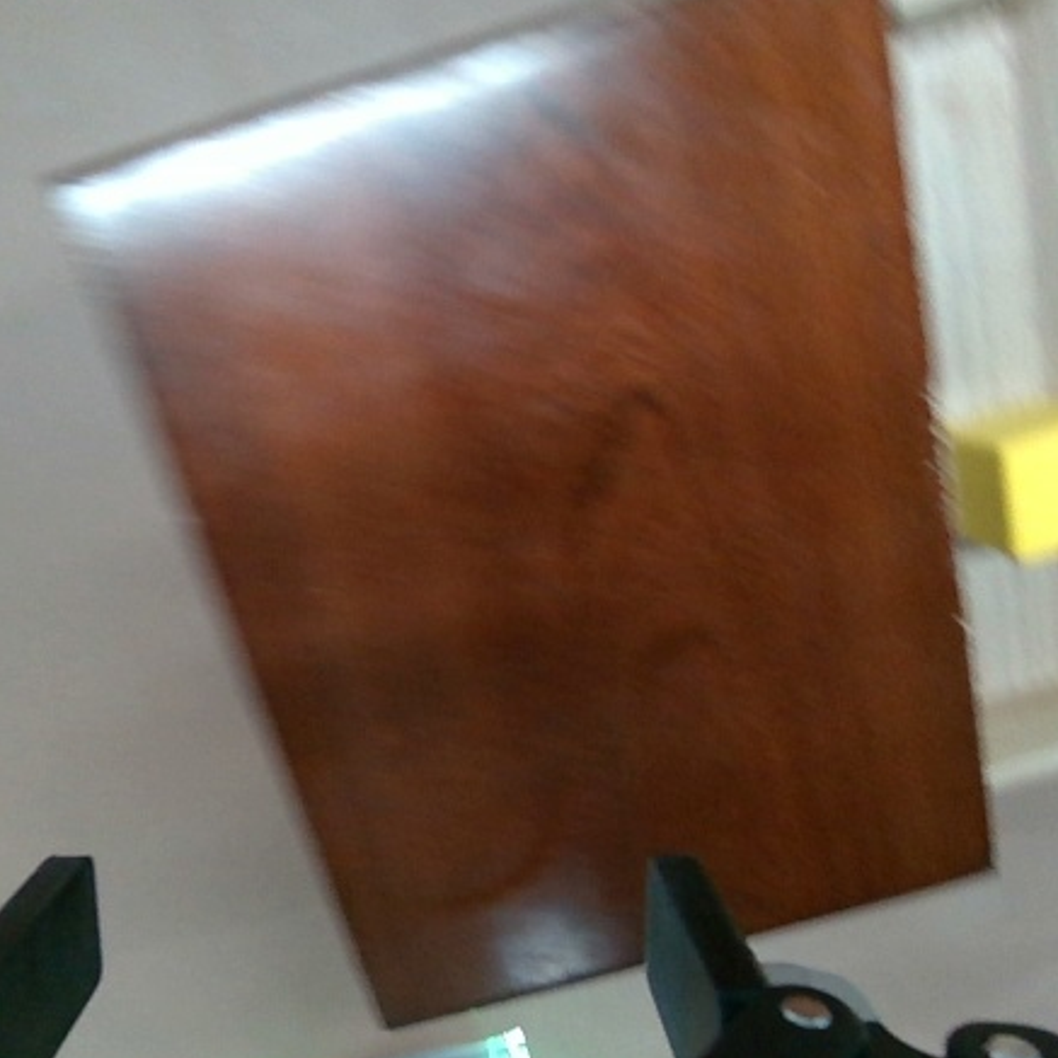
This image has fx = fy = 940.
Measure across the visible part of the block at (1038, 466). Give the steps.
Actual size ≈ 6.9 cm
Endpoints: (1029, 403), (1052, 561)
Size in the image = √((1052 − 1029)² + (561 − 403)²) = 160 px
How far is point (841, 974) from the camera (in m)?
0.637
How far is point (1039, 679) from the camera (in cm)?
45.4
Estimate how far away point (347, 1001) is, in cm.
63.5
